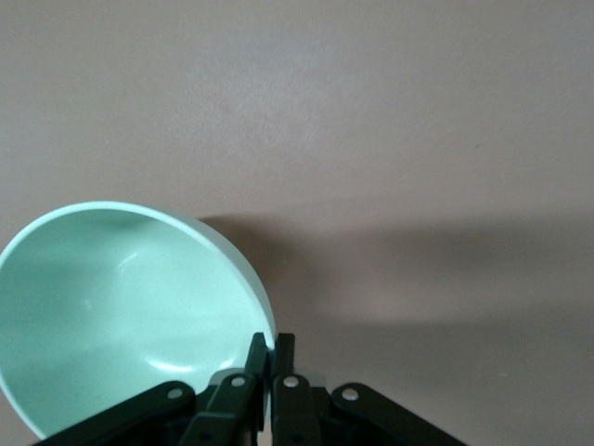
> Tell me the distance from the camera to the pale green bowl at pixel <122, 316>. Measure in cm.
approximately 19.1 cm
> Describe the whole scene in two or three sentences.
A pale green bowl sits at the lower left, with the black jaws of a gripper at its rim. The background is a plain greyish-beige surface with soft shadows stretching to the right. Nothing else is on the surface nearby.
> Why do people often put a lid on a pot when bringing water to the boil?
A lid traps heat and steam, so the water boils sooner.
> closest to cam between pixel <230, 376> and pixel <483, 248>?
pixel <230, 376>
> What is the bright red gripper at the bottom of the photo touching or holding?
The gripper is black, and it's at the bowl's rim.
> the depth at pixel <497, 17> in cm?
approximately 17.3 cm
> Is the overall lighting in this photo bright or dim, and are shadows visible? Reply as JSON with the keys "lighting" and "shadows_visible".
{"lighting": "dim", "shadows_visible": true}
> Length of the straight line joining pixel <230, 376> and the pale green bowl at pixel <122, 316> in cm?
approximately 10.1 cm
